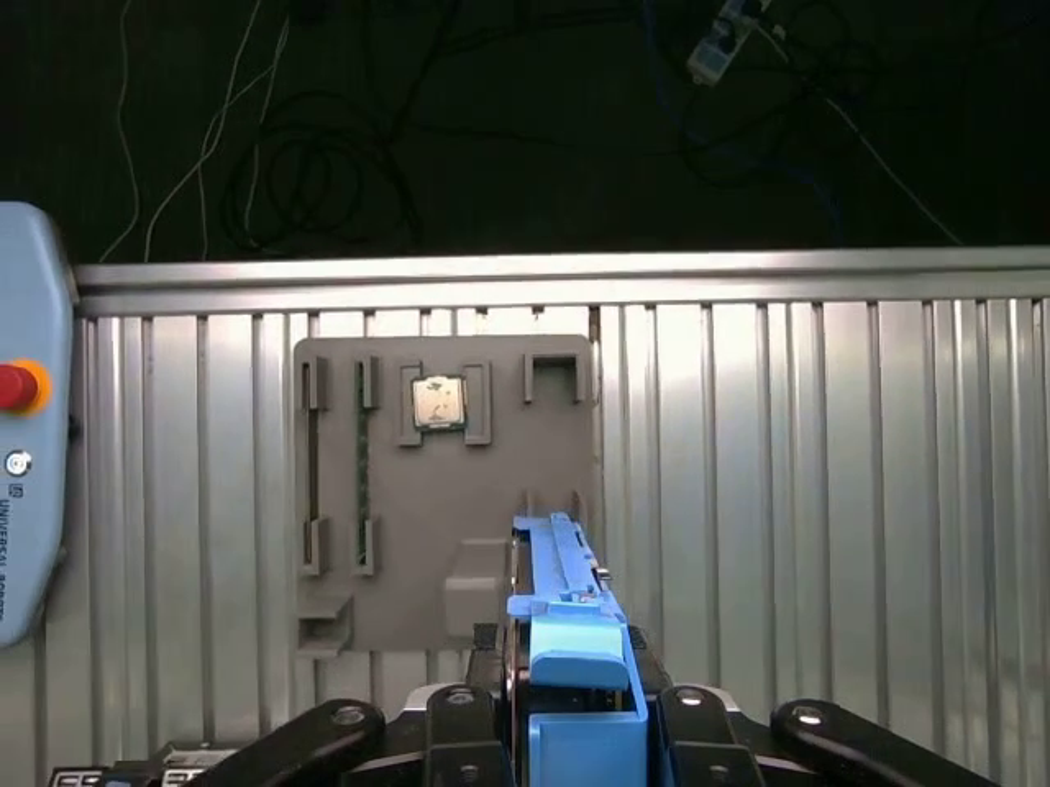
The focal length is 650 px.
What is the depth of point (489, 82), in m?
1.298
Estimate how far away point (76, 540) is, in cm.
45.6
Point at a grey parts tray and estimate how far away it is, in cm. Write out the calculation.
Pixel: (432, 438)
Opposite edges: (297, 498), (590, 493)
Size in the image = √((590 − 297)² + (498 − 493)²) = 293 px
True size ≈ 20.0 cm
Distance from the camera = focal length × true size / size in the image = 650 × 20.0 / 293 = 44.4 cm
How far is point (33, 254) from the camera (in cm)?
42.5
